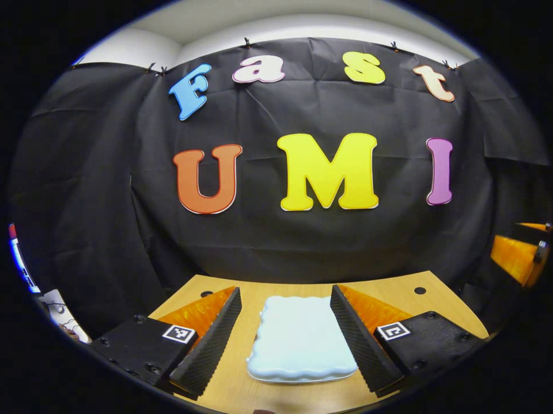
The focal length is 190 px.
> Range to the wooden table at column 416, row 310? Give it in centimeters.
approx. 36.6 cm
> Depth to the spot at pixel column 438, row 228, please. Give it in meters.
approx. 0.519 m
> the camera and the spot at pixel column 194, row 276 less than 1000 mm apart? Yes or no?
yes
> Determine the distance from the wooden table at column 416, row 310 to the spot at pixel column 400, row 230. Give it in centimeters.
approx. 33.5 cm
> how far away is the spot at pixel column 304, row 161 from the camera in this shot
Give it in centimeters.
approx. 58.0 cm
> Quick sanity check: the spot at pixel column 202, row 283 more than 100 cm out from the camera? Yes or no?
no
